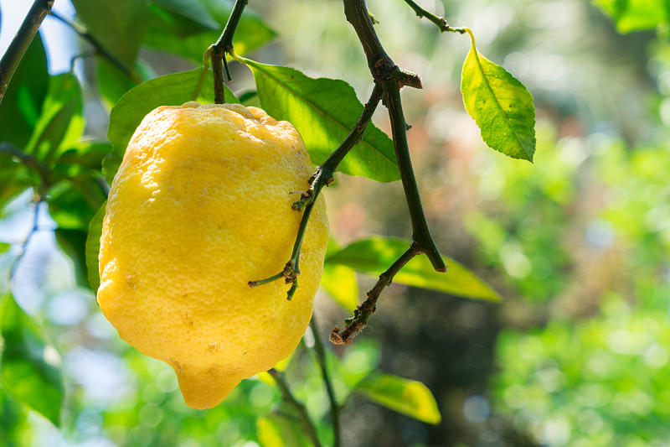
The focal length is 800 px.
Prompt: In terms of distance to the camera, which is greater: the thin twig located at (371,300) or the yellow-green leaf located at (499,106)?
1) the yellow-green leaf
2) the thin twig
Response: 1

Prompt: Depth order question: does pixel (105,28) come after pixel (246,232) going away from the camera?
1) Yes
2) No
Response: 1

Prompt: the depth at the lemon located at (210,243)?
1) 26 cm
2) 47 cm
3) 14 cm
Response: 1

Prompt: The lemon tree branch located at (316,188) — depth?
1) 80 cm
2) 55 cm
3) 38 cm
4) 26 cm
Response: 4

